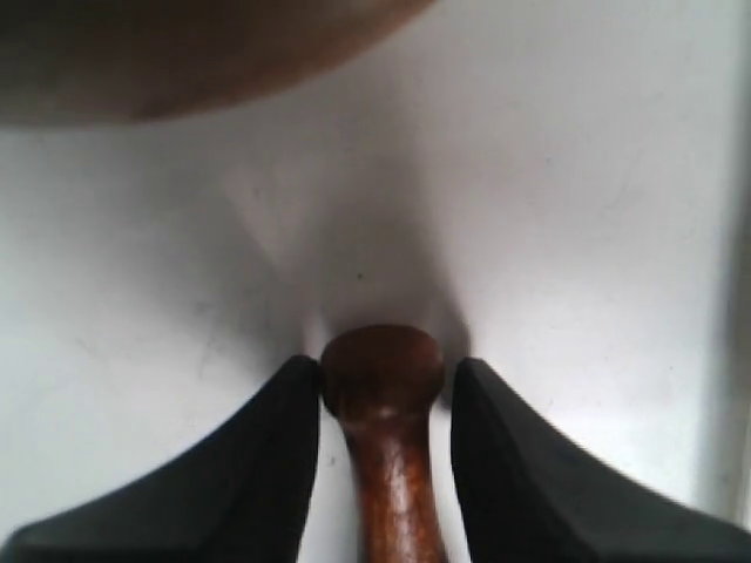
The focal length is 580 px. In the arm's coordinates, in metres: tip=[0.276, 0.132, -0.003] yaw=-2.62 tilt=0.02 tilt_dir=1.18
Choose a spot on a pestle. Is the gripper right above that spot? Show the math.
Pestle: at (386, 370)
Where the gripper would land: (381, 420)
Gap right in the picture: about 0.000 m
Gap up in the picture: about 0.015 m
Picture right, in the arm's axes = (cos(yaw), sin(yaw)) = (cos(-2.62), sin(-2.62)) = (-0.867, -0.498)
Picture up, in the arm's axes = (-sin(yaw), cos(yaw)) = (0.498, -0.867)
Move = gap right * picture right + gap up * picture up = 0.000 * (-0.867, -0.498) + 0.015 * (0.498, -0.867) = (0.007, -0.013) m
Goal = tip + move = (0.276, 0.132) + (0.007, -0.013) = (0.283, 0.119) m
Distance to move = sqrt(0.007^2 + (-0.013)^2) = 0.015 m
Lined up (within 0.02 m)? 0.015 < 0.02, so yes
